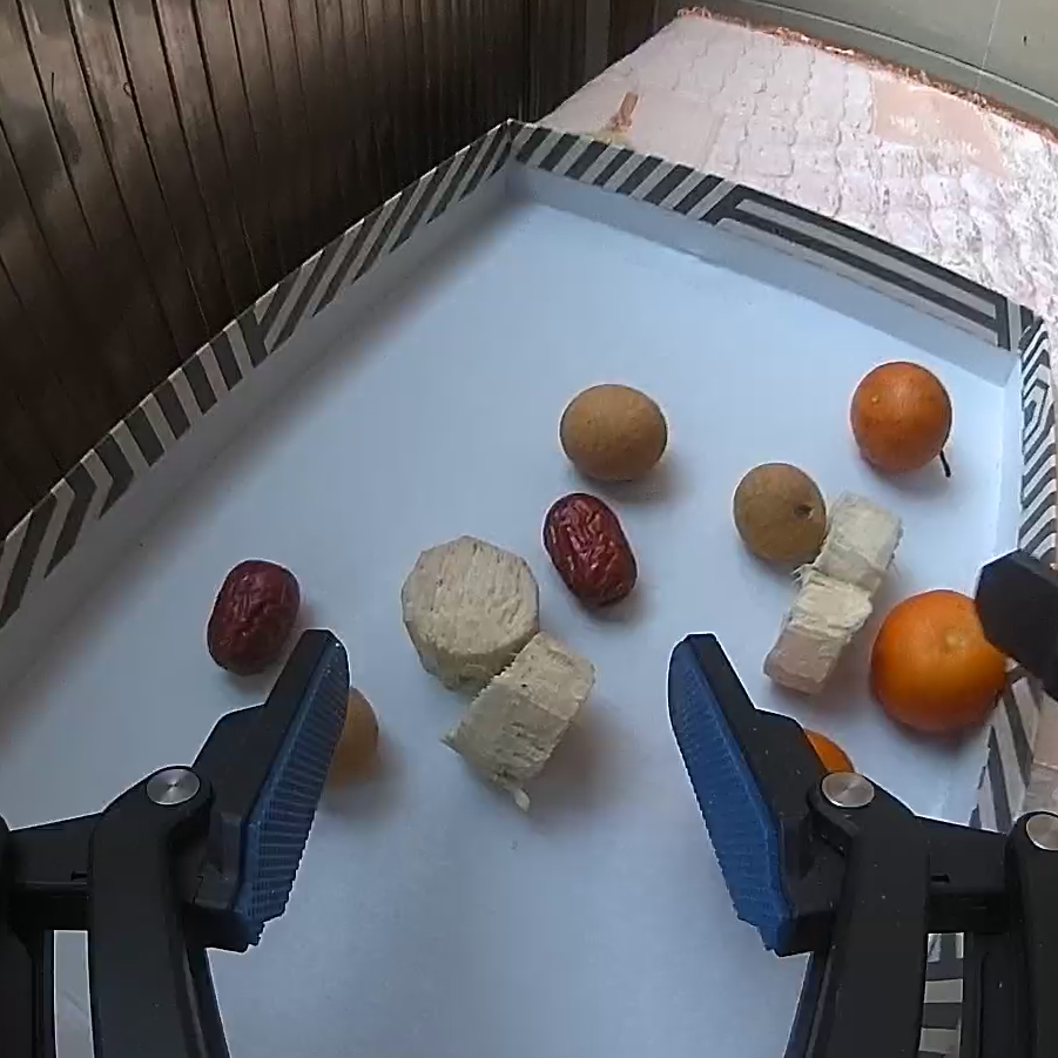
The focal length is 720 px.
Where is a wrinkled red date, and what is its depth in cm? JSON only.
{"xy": [583, 534], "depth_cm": 17.0}
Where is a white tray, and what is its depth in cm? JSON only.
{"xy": [498, 1023], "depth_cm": 11.4}
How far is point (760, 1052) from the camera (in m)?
0.107
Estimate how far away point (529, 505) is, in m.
0.194
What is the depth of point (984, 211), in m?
0.321
